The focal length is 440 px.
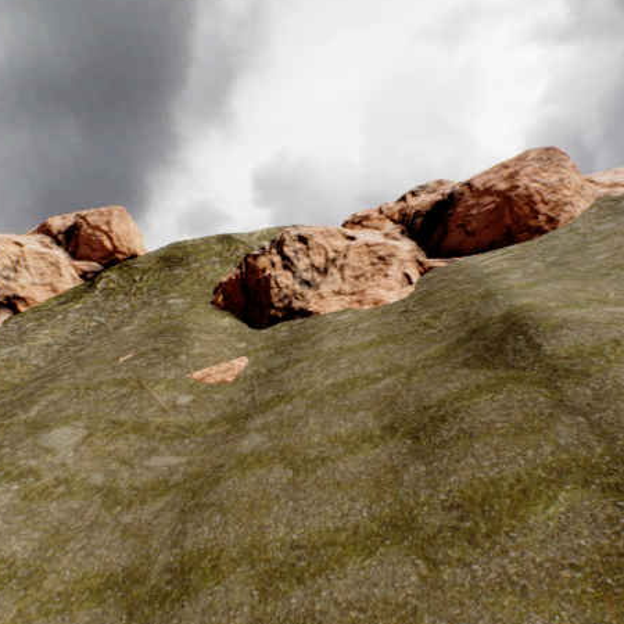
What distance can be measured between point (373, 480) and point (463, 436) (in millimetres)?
2098

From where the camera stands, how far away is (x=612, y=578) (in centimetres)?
555

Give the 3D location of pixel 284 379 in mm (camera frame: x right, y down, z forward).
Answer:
(-1064, 2573, 16719)

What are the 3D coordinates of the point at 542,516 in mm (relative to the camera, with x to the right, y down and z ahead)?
(3427, 3063, 6708)

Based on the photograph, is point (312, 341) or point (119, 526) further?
point (312, 341)

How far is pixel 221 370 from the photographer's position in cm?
2035

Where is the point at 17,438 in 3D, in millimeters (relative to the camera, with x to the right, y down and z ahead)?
(-11888, 5125, 17199)

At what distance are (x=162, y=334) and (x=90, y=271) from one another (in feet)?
104

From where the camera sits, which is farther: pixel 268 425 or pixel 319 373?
pixel 319 373

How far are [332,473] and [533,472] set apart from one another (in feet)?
14.2

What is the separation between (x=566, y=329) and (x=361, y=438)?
221 inches

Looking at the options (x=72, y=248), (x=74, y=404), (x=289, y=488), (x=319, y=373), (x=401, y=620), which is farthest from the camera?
(x=72, y=248)

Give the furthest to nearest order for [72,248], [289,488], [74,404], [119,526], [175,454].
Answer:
[72,248] → [74,404] → [175,454] → [119,526] → [289,488]

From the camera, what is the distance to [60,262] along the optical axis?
5101 cm

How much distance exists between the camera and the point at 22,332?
126ft

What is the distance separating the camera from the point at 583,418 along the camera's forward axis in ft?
27.1

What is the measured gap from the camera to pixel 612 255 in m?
16.2

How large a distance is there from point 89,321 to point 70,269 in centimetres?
1658

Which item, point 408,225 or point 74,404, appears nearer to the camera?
point 74,404

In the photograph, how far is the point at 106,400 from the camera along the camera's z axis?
62.6ft

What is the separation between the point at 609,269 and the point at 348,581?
44.1 ft

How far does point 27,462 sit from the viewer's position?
15011 mm

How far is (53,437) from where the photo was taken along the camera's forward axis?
16.4m
